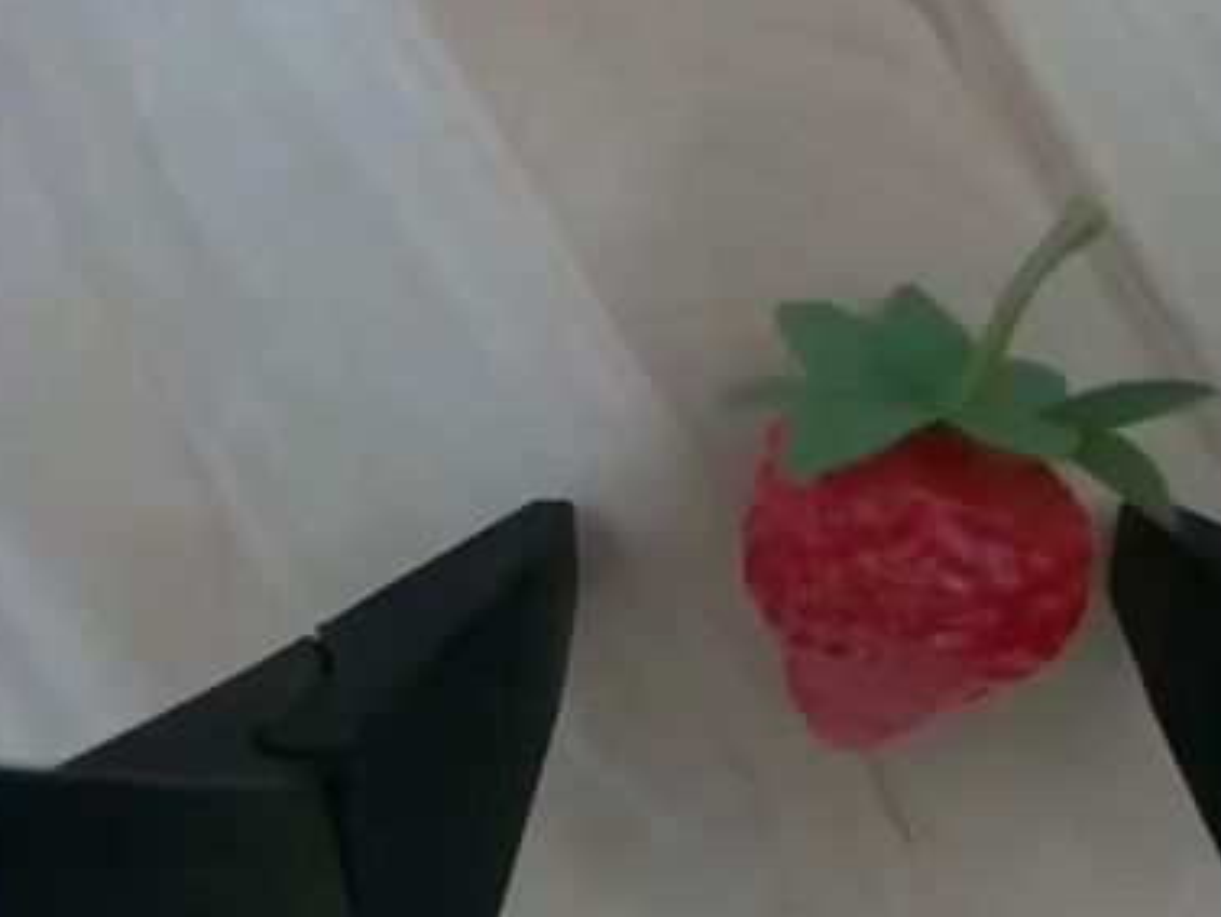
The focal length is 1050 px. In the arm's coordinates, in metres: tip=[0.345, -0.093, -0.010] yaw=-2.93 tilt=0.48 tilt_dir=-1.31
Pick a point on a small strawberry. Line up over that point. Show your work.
Small strawberry: at (905, 565)
Where the gripper would land: (860, 556)
Offset right in the image ≈ 0.002 m
Offset up in the image ≈ 0.001 m
Image right, in the arm's axes = (cos(yaw), sin(yaw)) = (cos(-2.93), sin(-2.93)) = (-0.978, -0.210)
Image up, in the arm's axes = (-sin(yaw), cos(yaw)) = (0.210, -0.978)
Move = offset right × image right + offset up × image up = 0.002 × (-0.978, -0.210) + 0.001 × (0.210, -0.978) = (-0.002, -0.001) m
Target = tip + move = (0.345, -0.093) + (-0.002, -0.001) = (0.343, -0.094) m
Length of the move = √((-0.002)² + (-0.001)²) = 0.002 m
Lined up before moving (within 0.02 m)? 0.002 < 0.02, so yes
